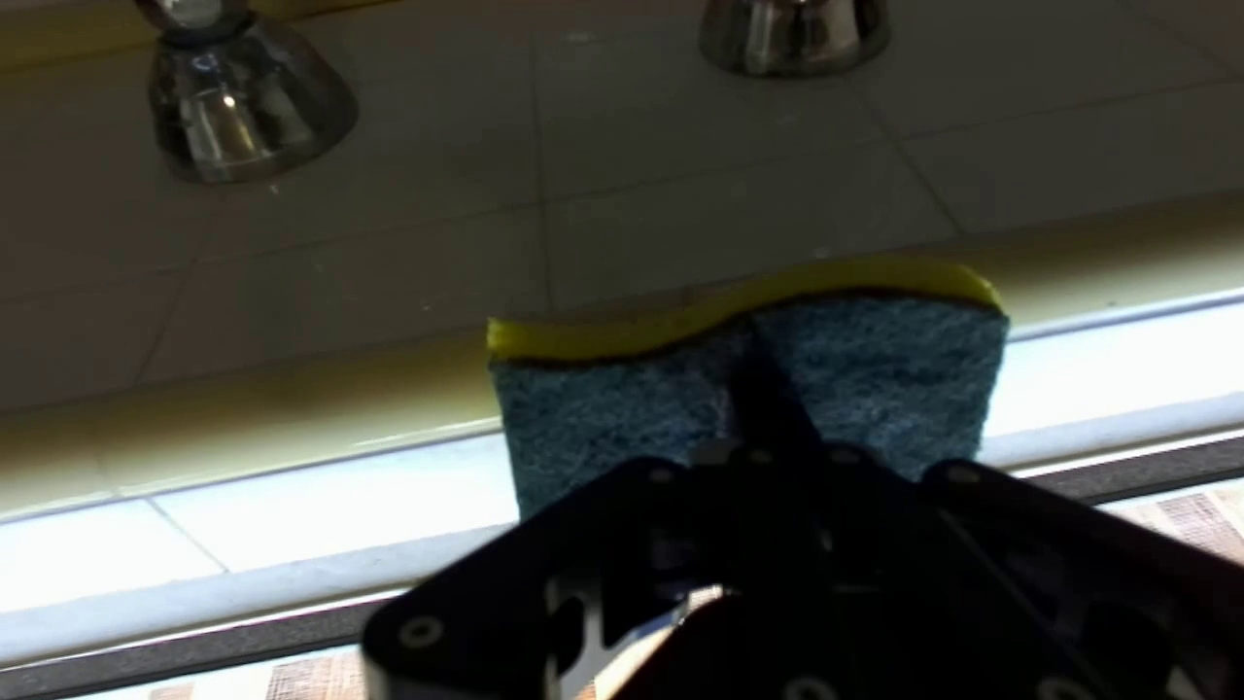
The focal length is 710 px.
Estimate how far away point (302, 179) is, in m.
0.24
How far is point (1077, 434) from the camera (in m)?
0.29
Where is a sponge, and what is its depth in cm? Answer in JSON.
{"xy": [602, 418], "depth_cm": 16.4}
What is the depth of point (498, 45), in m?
0.30
